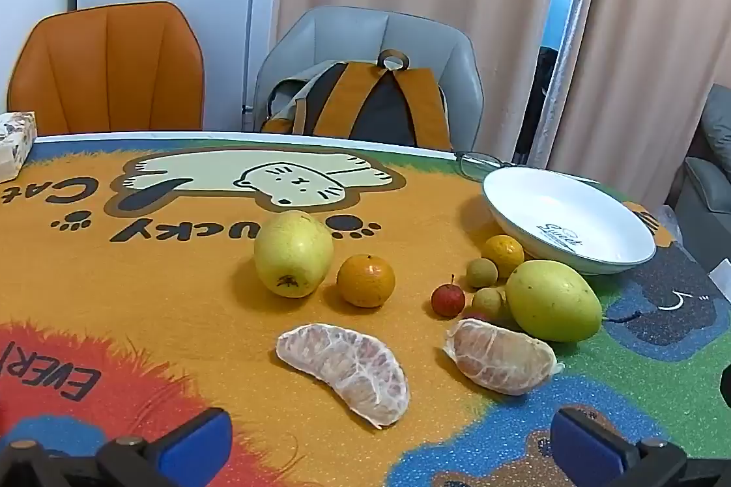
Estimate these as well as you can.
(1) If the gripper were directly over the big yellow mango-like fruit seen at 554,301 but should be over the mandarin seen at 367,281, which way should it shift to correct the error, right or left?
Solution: left
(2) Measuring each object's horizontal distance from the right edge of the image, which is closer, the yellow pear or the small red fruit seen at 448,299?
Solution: the small red fruit
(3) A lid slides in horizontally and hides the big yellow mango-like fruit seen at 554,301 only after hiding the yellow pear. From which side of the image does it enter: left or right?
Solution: left
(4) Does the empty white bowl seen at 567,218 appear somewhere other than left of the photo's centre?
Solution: yes
